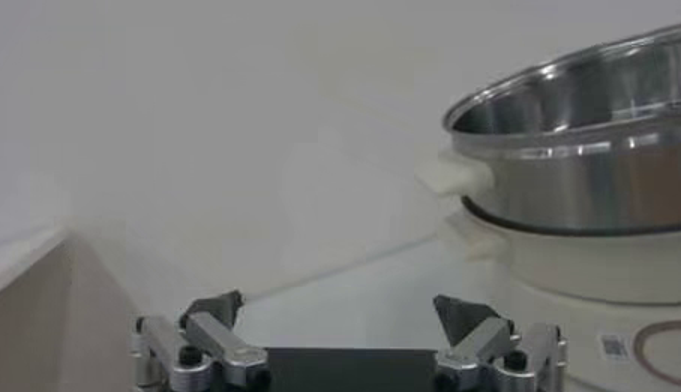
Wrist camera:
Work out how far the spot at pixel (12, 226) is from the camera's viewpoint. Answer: 0.70 meters
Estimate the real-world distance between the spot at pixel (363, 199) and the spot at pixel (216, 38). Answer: 0.30 meters
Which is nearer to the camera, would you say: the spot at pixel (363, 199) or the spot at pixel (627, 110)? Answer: the spot at pixel (627, 110)
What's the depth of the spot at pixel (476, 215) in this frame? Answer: 0.42 meters
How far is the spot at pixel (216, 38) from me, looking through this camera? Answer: 0.64 meters
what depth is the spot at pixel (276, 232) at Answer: 0.72 meters
